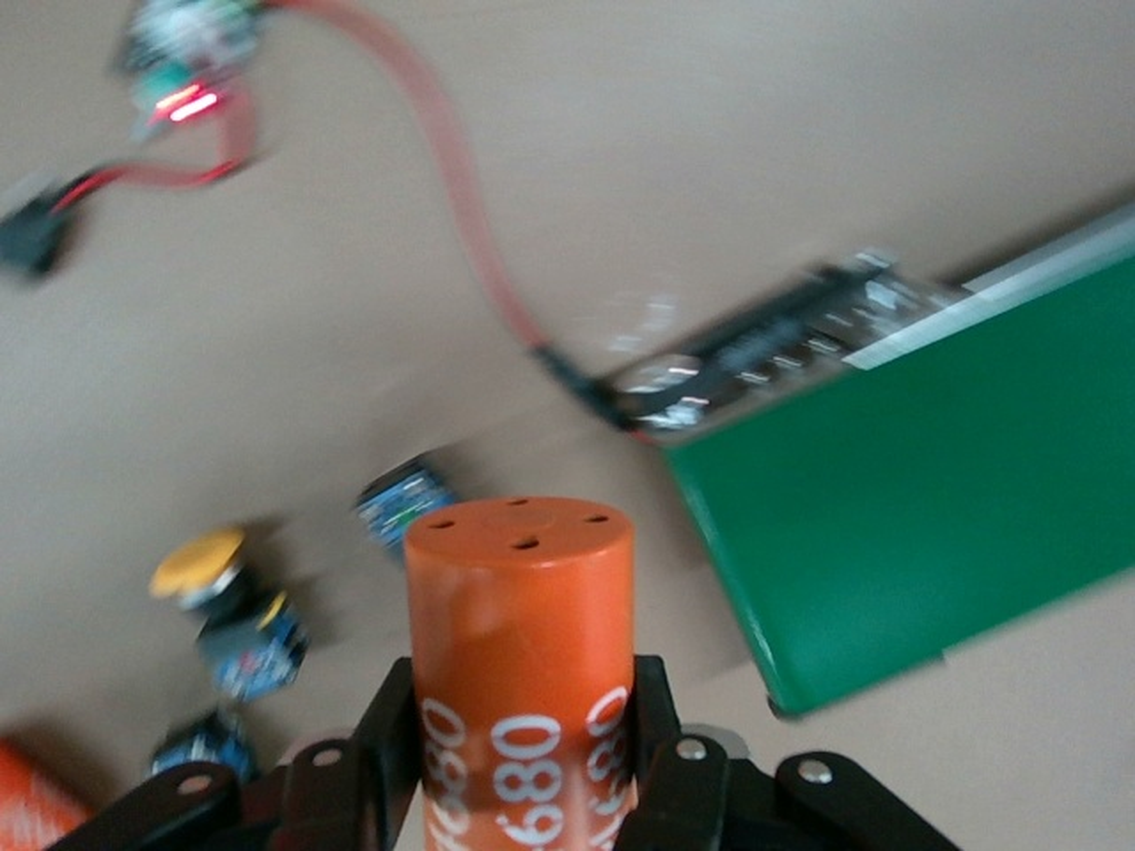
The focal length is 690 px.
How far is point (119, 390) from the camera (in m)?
0.308
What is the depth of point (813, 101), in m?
0.294
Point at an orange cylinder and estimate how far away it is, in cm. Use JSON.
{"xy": [522, 584], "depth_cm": 11.2}
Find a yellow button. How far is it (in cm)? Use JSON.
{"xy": [190, 568], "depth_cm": 31.2}
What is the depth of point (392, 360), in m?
0.315
